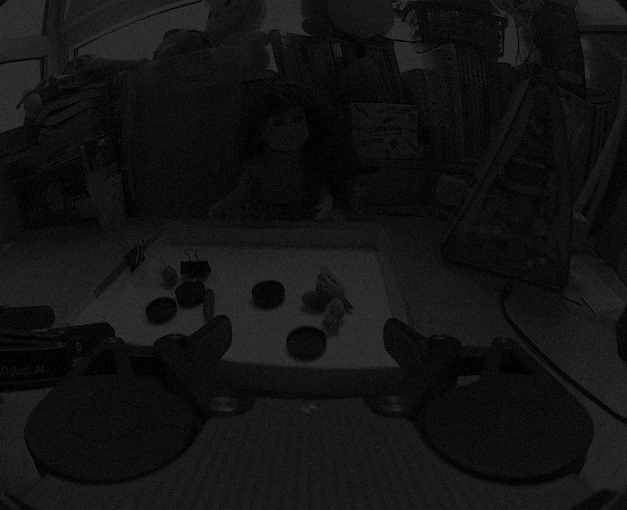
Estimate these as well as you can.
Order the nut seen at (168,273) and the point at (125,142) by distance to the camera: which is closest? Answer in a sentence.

The nearer to the camera, of the nut seen at (168,273) and the point at (125,142), is the nut seen at (168,273).

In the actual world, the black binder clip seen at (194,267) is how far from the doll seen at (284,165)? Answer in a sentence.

The vector from the black binder clip seen at (194,267) to the doll seen at (284,165) has a length of 197 millimeters.

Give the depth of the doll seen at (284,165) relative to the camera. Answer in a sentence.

The distance from the camera to the doll seen at (284,165) is 412 millimeters.

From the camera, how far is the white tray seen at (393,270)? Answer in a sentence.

The scene depth at the white tray seen at (393,270) is 288 millimeters.

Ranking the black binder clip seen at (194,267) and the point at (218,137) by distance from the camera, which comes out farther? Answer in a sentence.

Ranking the black binder clip seen at (194,267) and the point at (218,137) by depth, the farther comes out as the point at (218,137).

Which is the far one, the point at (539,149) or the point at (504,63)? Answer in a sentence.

Of the point at (539,149) and the point at (504,63), the more distant from the viewpoint is the point at (504,63).

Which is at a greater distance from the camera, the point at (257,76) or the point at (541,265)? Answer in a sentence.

Of the pair the point at (257,76) and the point at (541,265), the one farther out is the point at (257,76).

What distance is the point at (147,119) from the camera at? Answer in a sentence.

The z-distance from the camera to the point at (147,119) is 459 millimeters.

